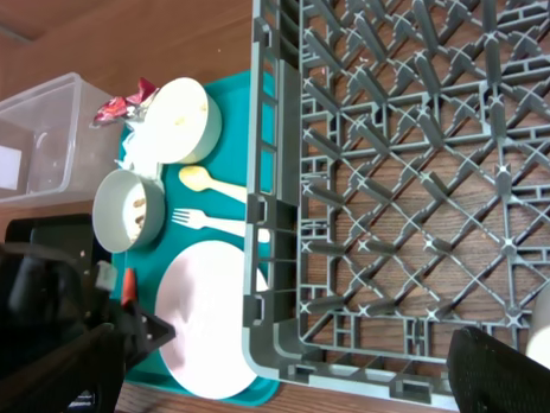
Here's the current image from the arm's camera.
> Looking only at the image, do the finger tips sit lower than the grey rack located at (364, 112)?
yes
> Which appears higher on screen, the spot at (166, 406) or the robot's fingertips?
the robot's fingertips
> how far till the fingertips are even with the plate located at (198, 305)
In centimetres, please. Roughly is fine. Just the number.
33
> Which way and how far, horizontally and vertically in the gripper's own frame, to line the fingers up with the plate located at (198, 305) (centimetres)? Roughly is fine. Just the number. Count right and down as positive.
(-12, 25)
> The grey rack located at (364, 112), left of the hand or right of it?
right
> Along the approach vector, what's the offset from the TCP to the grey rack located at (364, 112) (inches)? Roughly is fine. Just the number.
14
